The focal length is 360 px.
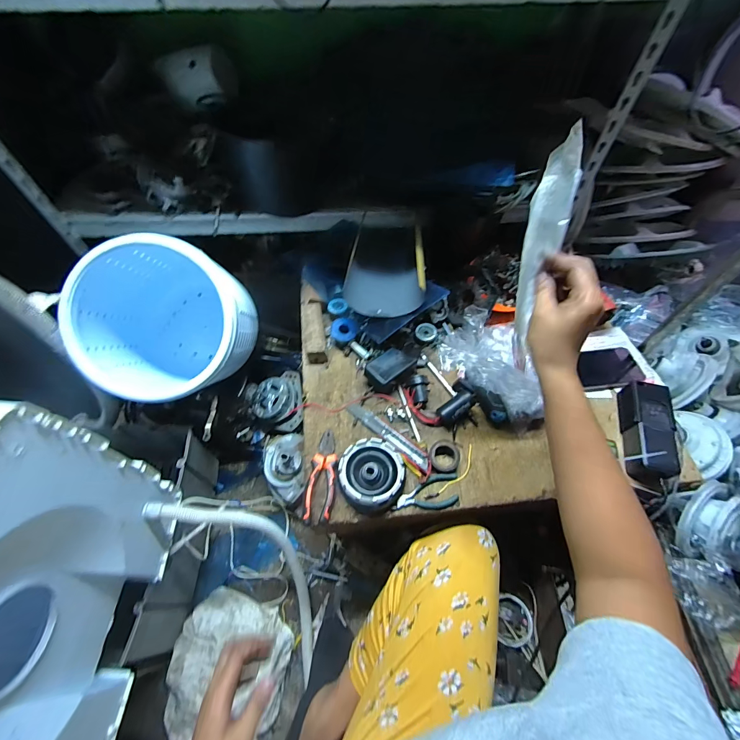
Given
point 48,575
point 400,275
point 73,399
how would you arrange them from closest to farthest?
point 48,575 → point 400,275 → point 73,399

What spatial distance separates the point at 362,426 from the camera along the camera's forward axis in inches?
25.06

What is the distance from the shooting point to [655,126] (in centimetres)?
75.4

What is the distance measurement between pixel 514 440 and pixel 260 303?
2.361 ft

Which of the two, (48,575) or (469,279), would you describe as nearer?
(48,575)

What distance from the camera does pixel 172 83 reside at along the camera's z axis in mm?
793

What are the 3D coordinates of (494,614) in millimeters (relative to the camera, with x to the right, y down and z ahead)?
(181, 357, 519)

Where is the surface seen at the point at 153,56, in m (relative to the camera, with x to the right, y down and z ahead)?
(-0.467, -0.677, 0.770)

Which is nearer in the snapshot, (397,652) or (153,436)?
(397,652)

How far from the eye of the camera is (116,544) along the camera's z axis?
0.496m

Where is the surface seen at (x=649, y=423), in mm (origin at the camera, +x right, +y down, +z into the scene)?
(454, 87, 579)

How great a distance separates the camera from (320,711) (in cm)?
55.5

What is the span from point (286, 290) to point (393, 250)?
37.3cm

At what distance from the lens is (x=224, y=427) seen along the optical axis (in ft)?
2.831

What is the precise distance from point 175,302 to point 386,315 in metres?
0.568

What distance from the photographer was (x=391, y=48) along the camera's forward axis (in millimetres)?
750

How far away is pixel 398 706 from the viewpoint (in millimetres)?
460

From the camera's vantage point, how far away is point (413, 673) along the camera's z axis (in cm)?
47.8

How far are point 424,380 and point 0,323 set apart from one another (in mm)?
805

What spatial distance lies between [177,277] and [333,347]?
0.445 m

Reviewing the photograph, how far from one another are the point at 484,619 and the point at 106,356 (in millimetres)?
827

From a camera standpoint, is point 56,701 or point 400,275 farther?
point 400,275

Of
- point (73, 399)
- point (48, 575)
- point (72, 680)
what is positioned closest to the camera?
point (48, 575)
